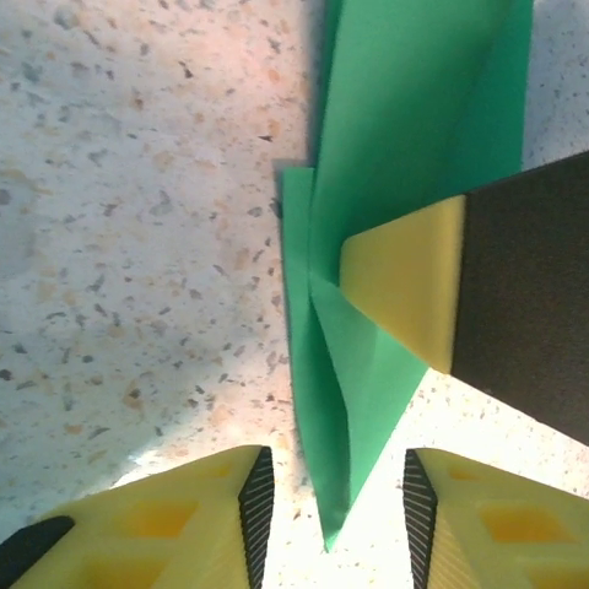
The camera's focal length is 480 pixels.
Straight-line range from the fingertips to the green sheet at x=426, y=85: 10.8 centimeters.
